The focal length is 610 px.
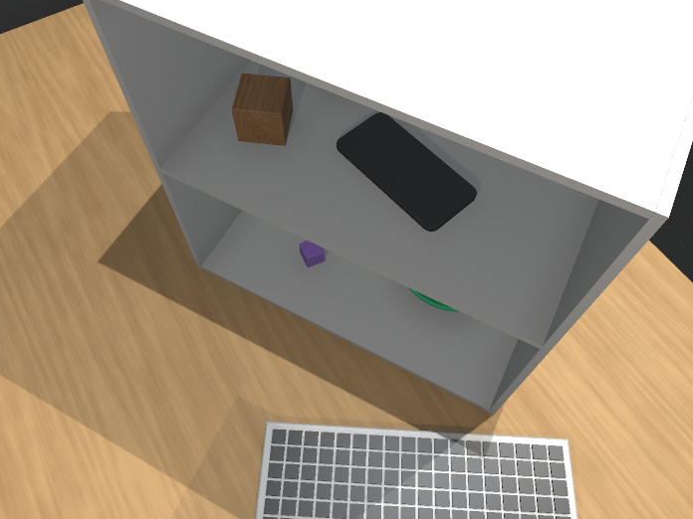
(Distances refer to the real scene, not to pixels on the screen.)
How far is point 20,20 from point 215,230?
593mm

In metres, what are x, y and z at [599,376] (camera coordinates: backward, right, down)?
(-0.777, 0.320, 0.147)

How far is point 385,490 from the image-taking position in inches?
27.30

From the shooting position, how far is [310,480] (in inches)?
27.56

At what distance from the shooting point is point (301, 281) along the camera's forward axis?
826 mm

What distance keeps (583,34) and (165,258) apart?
0.616 meters

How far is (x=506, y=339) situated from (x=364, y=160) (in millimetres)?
318

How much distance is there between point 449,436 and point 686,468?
28.0 centimetres

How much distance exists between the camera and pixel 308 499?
69.1 cm

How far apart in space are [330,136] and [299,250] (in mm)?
228

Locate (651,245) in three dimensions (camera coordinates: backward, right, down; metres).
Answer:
(-0.869, 0.432, -0.021)

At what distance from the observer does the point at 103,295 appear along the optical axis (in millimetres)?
821

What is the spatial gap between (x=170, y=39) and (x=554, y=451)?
609mm

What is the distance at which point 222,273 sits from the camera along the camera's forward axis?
0.830 meters

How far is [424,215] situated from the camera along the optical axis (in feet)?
1.986

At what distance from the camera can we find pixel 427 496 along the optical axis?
0.691 meters

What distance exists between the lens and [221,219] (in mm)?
828

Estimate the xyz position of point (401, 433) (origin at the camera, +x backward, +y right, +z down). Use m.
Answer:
(-0.726, 0.065, 0.206)
